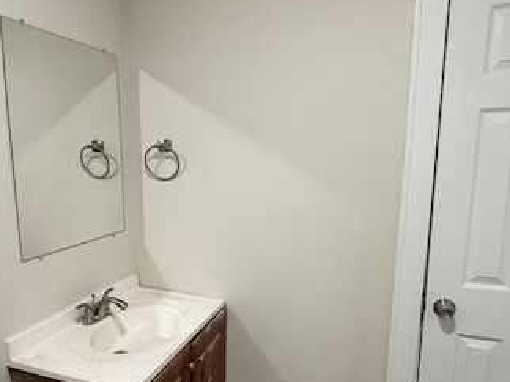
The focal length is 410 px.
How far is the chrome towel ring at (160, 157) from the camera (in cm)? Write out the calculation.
Endpoints: (163, 138), (163, 182)
Real span ~ 20.4 cm
Span in the image = 182 - 138 = 44 px
Depth = focal length * real span / span in the image = 410 * 20.4 / 44 = 190.1 cm
